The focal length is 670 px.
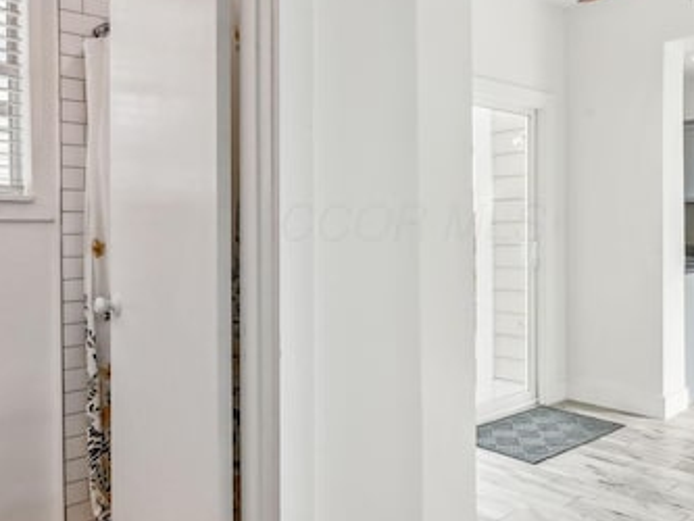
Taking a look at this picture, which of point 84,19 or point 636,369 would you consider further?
point 636,369

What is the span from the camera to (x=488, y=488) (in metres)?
3.14

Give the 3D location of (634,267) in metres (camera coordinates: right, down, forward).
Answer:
(1.89, 0.05, 4.21)

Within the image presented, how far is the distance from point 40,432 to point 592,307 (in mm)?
3400

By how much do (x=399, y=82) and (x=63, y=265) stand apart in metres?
1.50

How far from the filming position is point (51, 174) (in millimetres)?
2480

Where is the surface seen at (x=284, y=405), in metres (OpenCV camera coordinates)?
(-0.13, 0.31, 1.49)

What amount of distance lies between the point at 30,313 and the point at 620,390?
350 cm

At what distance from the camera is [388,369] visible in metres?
1.70

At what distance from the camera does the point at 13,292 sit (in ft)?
8.01

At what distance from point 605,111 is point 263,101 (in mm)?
3531

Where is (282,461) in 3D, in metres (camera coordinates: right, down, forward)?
(-0.13, 0.43, 1.49)

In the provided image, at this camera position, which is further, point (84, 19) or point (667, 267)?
point (667, 267)

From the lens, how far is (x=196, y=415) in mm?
1673

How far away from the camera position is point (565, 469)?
3326mm

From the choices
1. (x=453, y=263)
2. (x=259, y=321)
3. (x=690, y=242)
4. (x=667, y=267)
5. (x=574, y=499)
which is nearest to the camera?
(x=259, y=321)

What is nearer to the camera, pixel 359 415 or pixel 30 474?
pixel 359 415

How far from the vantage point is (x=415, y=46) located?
1.72 m

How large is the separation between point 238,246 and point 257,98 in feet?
1.14

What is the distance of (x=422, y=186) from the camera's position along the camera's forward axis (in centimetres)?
177

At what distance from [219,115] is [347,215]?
37 centimetres

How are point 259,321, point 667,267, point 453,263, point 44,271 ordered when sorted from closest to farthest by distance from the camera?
point 259,321 < point 453,263 < point 44,271 < point 667,267

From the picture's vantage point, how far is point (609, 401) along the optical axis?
14.3 ft
